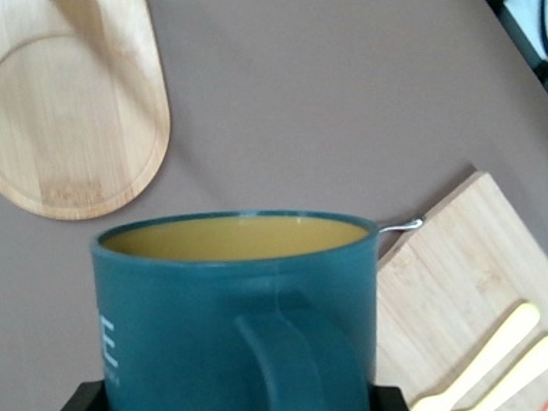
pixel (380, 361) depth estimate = 42.1 cm
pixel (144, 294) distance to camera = 11.0 cm
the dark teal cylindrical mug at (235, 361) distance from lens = 10.7 cm
